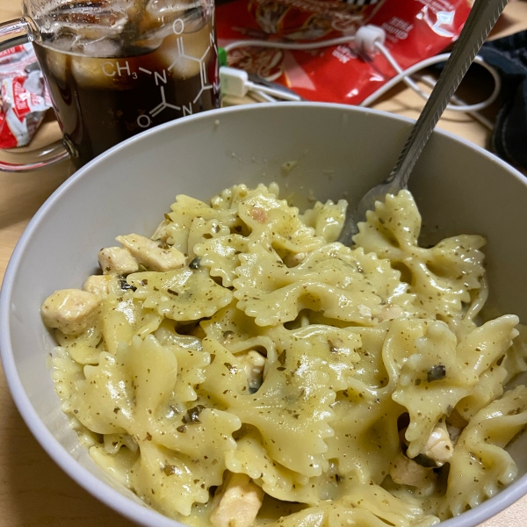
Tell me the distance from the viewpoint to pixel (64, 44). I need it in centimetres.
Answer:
26.3 cm
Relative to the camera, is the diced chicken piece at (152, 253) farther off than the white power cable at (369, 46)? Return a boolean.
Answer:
false
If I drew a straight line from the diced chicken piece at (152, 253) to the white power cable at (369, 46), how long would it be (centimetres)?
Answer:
16.3 cm
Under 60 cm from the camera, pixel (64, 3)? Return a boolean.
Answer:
true
